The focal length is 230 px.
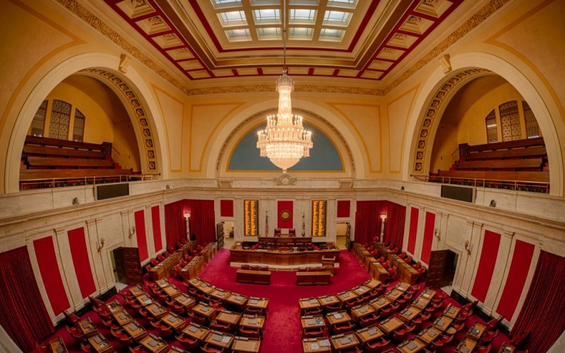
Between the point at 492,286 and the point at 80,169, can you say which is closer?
the point at 492,286

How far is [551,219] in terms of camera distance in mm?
5273

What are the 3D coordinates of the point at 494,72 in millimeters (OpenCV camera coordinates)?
(6206, -3056, 6625)

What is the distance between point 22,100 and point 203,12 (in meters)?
5.36

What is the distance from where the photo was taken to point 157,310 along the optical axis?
21.8ft

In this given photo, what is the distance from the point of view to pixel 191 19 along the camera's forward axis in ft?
24.2

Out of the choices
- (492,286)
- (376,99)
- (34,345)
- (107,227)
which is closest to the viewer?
(34,345)

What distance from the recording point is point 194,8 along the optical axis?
6.91 m

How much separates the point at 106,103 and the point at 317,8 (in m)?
11.1

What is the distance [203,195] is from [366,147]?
32.4 feet

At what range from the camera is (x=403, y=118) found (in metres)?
11.1

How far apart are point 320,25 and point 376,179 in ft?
28.0

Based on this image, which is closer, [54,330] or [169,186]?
[54,330]

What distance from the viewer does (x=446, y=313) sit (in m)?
6.41

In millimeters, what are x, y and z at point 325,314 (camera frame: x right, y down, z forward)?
(1389, 4488, 7340)

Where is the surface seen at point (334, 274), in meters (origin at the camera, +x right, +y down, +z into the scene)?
(2.36, 4.45, 10.27)

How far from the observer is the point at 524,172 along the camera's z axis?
7.59 metres

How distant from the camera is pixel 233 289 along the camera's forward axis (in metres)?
9.03

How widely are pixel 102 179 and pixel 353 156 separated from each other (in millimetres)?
12114

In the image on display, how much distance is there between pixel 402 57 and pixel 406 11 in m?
3.21

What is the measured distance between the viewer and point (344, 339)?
5602 mm

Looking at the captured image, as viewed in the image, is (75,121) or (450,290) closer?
(450,290)

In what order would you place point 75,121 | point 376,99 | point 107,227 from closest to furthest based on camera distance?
point 107,227, point 75,121, point 376,99
